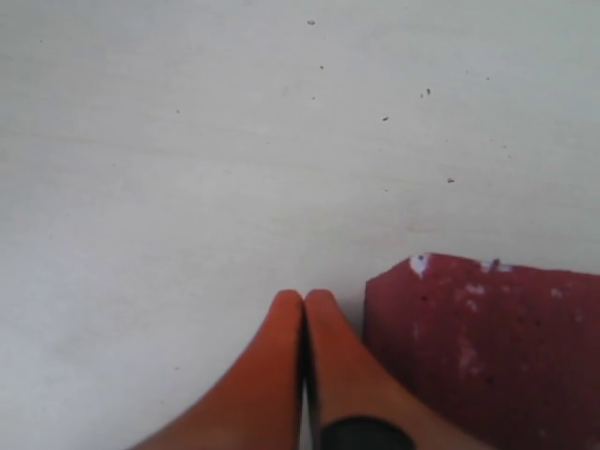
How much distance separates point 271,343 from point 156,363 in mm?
62

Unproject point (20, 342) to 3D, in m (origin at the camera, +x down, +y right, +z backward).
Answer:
(0.040, -0.080, -0.133)

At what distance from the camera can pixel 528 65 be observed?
7.07 inches

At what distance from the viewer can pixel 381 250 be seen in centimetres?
15.1

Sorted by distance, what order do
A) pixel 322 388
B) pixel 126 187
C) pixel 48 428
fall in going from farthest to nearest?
pixel 126 187 → pixel 48 428 → pixel 322 388

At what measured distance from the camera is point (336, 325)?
0.096 meters

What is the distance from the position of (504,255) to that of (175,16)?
14.4 centimetres

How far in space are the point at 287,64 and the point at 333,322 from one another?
106 millimetres

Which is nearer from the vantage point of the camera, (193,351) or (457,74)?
(193,351)

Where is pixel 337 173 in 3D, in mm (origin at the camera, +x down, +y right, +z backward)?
(-10, 13, -158)

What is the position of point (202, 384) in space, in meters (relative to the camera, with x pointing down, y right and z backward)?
(0.052, -0.028, -0.134)

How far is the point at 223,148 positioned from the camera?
0.516ft

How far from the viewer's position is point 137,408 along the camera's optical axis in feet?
0.429

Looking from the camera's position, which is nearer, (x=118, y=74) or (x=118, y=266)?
(x=118, y=266)

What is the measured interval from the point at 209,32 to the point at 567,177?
139 mm

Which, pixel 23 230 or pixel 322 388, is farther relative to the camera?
pixel 23 230

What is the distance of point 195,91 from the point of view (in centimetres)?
16.3

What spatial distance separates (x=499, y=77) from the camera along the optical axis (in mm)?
177

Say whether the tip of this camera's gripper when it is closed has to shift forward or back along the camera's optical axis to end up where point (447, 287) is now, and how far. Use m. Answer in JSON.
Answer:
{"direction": "back", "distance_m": 0.023}

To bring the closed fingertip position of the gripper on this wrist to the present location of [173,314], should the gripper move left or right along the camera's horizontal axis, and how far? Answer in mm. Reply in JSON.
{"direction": "left", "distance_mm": 39}

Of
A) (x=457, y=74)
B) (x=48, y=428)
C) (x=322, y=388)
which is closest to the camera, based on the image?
(x=322, y=388)

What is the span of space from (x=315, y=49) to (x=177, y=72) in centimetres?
5.1

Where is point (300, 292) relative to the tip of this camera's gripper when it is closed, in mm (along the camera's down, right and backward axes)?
(-4, -1, -25)

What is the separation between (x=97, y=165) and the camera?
152 millimetres

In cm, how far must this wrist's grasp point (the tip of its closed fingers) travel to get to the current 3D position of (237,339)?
2.9

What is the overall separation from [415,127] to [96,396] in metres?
0.133

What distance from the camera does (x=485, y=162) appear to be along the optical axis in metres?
0.165
